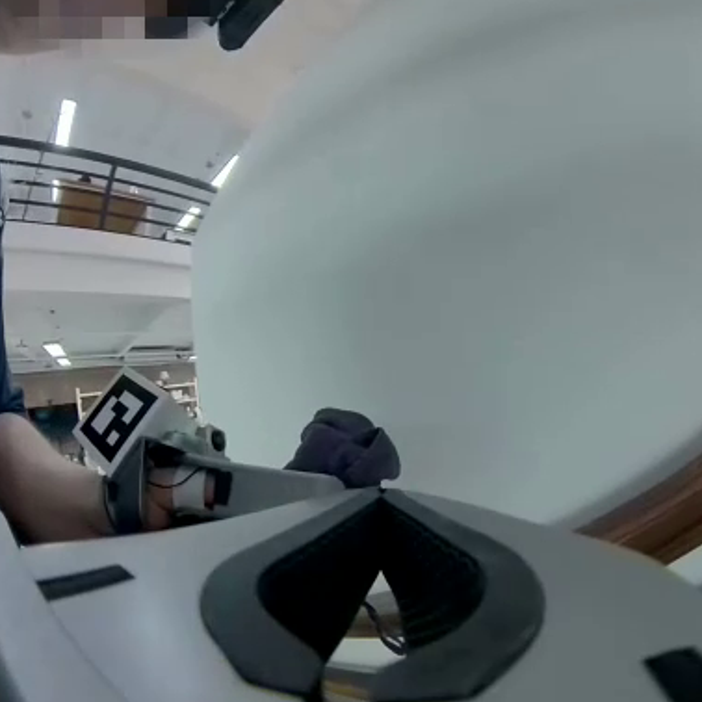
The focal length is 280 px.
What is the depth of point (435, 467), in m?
0.371
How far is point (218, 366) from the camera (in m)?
0.711
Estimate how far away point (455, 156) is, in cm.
32.7
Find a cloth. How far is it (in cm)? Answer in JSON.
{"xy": [344, 446], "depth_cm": 17.6}
